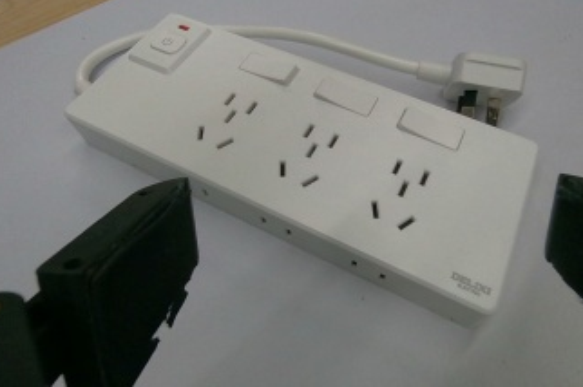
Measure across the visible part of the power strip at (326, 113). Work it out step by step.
Physical size ≈ 21.1 cm
Endpoints: (149, 29), (521, 207)
Apparent size = √((521 - 149)² + (207 - 29)²) = 412 px
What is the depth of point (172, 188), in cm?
8.4
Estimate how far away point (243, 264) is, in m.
0.176
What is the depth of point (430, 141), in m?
0.180
